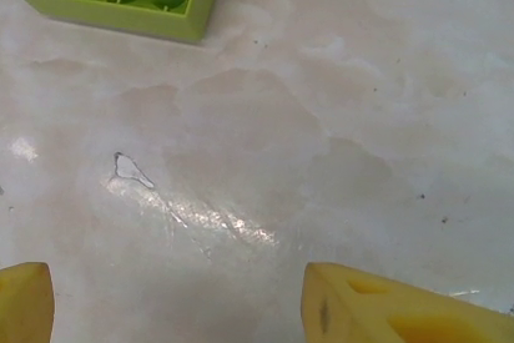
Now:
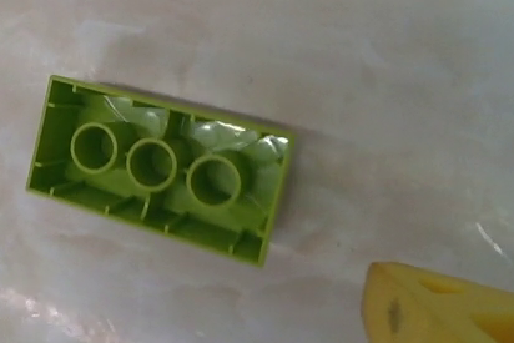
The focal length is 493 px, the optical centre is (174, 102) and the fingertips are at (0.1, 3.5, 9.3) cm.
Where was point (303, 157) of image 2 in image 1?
out of view
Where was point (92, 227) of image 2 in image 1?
[62, 51]
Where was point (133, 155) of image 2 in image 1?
out of view
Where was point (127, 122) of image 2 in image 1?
out of view
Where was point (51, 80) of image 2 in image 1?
out of view
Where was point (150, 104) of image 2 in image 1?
out of view
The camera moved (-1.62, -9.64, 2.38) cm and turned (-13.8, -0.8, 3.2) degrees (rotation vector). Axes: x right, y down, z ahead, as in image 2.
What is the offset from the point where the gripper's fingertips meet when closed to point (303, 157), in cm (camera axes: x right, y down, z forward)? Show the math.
In image 1: out of view, so can't triangulate
Depth ~ 13.2 cm
Right of the camera = (x - centre x) * depth / focal length = (303 - 174) * 13.2 / 493 = 3.5 cm
Down from the camera = (y - centre y) * depth / focal length = (157 - 102) * 13.2 / 493 = 1.5 cm
From the fingertips = (right, down, depth) - fingertips = (3.5, 1.5, 13.2) - (0.1, 3.5, 9.3) = (3.4, -2.0, 3.9) cm
If I closed now, would that point be between the fingertips? no
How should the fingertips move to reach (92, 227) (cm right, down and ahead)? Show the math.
In image 1: (62, 51)
Lens distortion: small
Without the rotation = (62, 51) rotated by (13.8, 0.8, -3.2) degrees = (57, -67)
Disparity in y = -67 - 227 = -294 px
Pixels from centre = -67 - 102 = -169 px
Depth = (focal length * move down - pixels from centre * move ahead) / disparity = (493 * (-9.64) - (-169) * 2.38) / (-294) = (-4752.52 - (-402.22)) / (-294) = -4350.3 / (-294) = 14.8 cm
Right of the camera = (x - centre x) * depth / focal length = (92 - 174) * 14.8 / 493 = -2.5 cm
Down from the camera = (y - centre y) * depth / focal length = (227 - 102) * 14.8 / 493 = 3.8 cm
From the fingertips = (right, down, depth) - fingertips = (-2.5, 3.8, 14.8) - (0.1, 3.5, 9.3) = (-2.6, 0.3, 5.5) cm
If I closed now, would that point be between the fingertips? no
